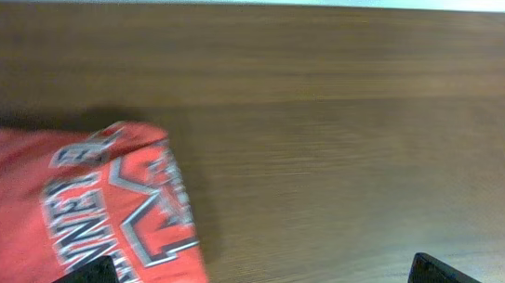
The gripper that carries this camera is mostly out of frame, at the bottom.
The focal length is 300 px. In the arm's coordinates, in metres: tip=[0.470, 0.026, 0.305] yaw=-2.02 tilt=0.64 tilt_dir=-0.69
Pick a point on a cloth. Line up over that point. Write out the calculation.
Cloth: at (77, 199)
Where the gripper would land: (223, 226)
Error right in the image ≈ -0.142 m
Error up in the image ≈ 0.028 m
Image right, in the arm's axes = (cos(yaw), sin(yaw)) = (cos(-2.02), sin(-2.02)) = (-0.434, -0.901)
Image up, in the arm's axes = (-sin(yaw), cos(yaw)) = (0.901, -0.434)
Move = error right × image right + error up × image up = -0.142 × (-0.434, -0.901) + 0.028 × (0.901, -0.434) = (0.087, 0.116) m
Target = tip + move = (0.470, 0.026) + (0.087, 0.116) = (0.557, 0.142) m
Length of the move = √(0.087² + 0.116²) = 0.145 m
Lined up before the move (within 0.02 m)? 0.145 ≥ 0.02, so no
